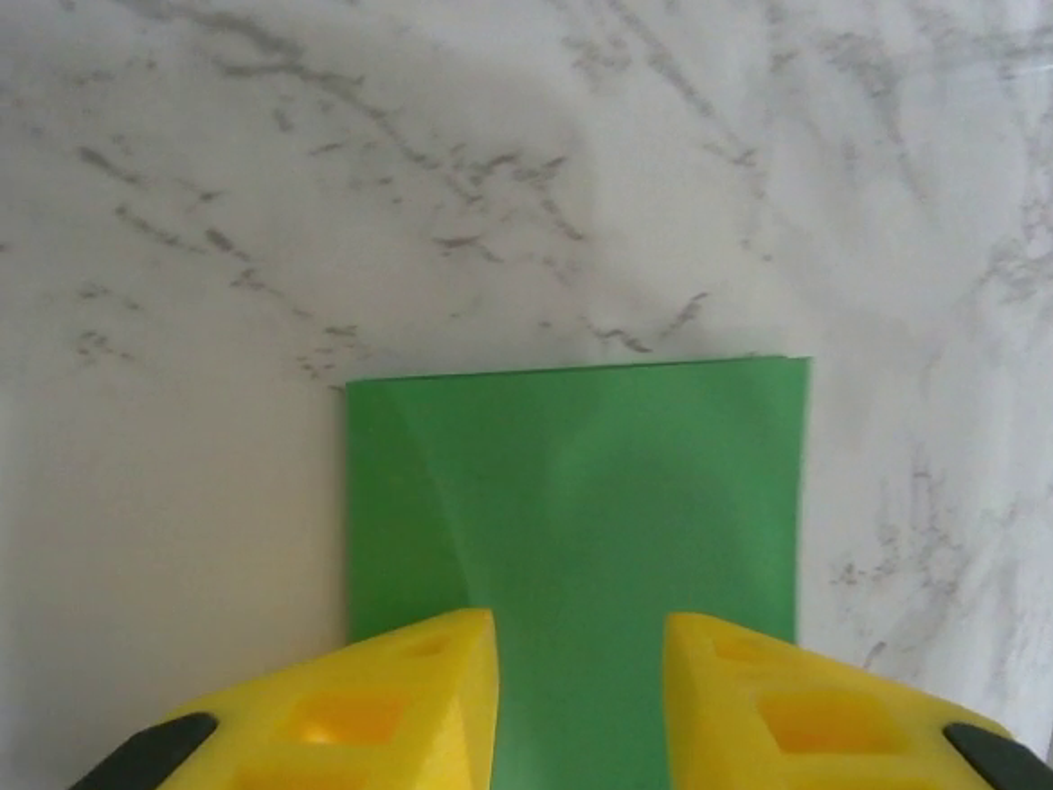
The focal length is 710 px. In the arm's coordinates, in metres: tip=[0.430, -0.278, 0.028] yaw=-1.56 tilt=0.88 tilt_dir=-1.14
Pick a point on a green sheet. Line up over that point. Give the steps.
Green sheet: pixel (576, 459)
Going straight down, the gripper lands at: (527, 623)
Error right in the picture ~ 0.010 m
Error up in the picture ~ 0.023 m
Picture right, in the arm's axes = (cos(yaw), sin(yaw)) = (cos(-1.56), sin(-1.56)) = (0.011, -1.000)
Picture up, in the arm's axes = (-sin(yaw), cos(yaw)) = (1.000, 0.011)
Move = error right * picture right + error up * picture up = 0.010 * (0.011, -1.000) + 0.023 * (1.000, 0.011) = (0.023, -0.010) m
Goal = tip + move = (0.430, -0.278) + (0.023, -0.010) = (0.453, -0.288) m
Length of the move = sqrt(0.023**2 + (-0.010)**2) = 0.025 m
Lined up before moving (within 0.02 m)? 0.025 >= 0.02, so no
